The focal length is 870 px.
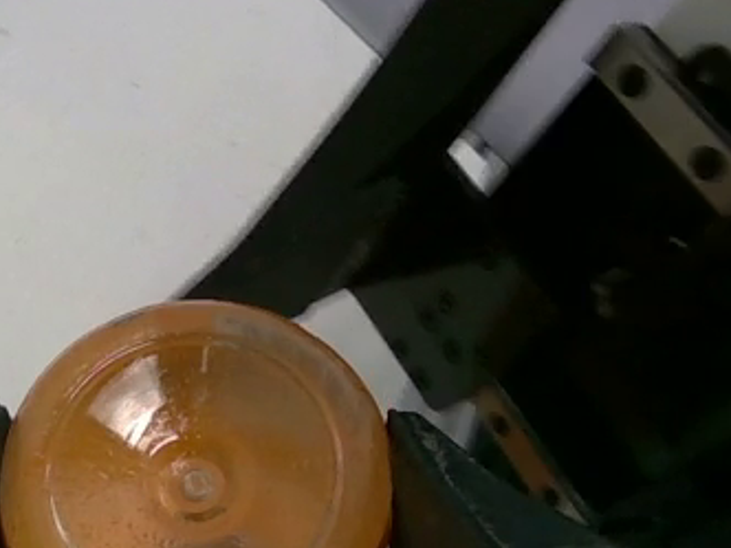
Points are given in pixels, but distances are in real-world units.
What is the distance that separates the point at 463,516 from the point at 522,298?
0.10 metres

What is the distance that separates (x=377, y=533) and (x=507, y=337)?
0.252ft

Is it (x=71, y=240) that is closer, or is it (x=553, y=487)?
(x=553, y=487)

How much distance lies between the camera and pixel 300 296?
0.659ft

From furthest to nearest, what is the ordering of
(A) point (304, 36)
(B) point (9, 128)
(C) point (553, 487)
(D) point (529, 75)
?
(D) point (529, 75) > (A) point (304, 36) > (B) point (9, 128) > (C) point (553, 487)

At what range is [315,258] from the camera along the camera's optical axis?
18.7 cm

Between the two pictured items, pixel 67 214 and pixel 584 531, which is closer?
pixel 584 531

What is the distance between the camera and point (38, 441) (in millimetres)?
131

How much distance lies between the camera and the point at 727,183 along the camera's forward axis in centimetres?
16.3

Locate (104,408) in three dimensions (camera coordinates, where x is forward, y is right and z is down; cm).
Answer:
(13.7, -4.3, 2.2)

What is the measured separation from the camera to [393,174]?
0.18 meters

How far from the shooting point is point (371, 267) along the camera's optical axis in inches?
8.87

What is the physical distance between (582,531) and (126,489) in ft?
0.23

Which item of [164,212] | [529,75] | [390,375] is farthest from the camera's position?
[529,75]

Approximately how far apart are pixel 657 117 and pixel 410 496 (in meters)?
0.09

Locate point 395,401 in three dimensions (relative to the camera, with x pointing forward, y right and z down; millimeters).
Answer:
(509, 17, 75)

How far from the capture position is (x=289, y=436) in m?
0.14

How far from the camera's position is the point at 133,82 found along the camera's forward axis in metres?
0.46

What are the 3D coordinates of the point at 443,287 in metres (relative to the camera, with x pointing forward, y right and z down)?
(0.209, 0.018, 0.003)

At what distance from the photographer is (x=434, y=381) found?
0.723ft

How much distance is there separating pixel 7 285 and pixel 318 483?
0.29 m

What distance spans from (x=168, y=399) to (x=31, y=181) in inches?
11.73

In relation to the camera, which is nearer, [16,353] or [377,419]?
[377,419]
